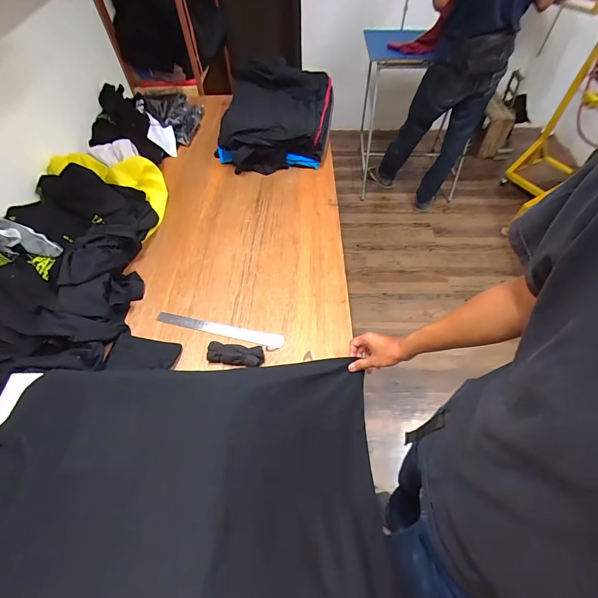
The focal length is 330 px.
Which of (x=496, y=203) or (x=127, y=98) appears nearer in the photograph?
(x=127, y=98)

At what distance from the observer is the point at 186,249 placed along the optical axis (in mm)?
978

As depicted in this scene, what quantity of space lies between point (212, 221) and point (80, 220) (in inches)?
14.12

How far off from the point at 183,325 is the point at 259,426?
322mm

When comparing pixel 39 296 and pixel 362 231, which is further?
pixel 362 231

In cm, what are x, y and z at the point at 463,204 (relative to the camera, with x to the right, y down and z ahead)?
(115.0, -66.5, 229.9)

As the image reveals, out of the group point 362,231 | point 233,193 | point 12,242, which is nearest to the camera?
point 12,242

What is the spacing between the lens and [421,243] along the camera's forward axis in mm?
2051

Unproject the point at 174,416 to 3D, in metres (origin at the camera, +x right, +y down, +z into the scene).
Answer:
(-0.237, 0.223, 0.623)

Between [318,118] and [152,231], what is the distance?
736 millimetres

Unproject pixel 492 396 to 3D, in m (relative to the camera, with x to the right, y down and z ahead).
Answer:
(0.224, 0.113, 0.381)

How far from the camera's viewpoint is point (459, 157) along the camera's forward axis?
2220mm

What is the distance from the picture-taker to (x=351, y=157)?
2.535 meters

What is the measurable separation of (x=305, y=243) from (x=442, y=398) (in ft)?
3.286

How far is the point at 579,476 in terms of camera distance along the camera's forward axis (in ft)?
0.803

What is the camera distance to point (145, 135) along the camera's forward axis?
1.148m

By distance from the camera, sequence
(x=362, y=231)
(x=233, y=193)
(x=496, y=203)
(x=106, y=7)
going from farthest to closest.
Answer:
(x=496, y=203) → (x=362, y=231) → (x=106, y=7) → (x=233, y=193)

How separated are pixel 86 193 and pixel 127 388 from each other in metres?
0.613

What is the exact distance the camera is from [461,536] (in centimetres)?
43.1

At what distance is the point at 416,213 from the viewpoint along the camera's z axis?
7.279ft

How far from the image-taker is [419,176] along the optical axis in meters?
2.405

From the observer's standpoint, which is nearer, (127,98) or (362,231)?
(127,98)

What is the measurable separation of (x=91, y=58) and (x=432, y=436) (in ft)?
5.353
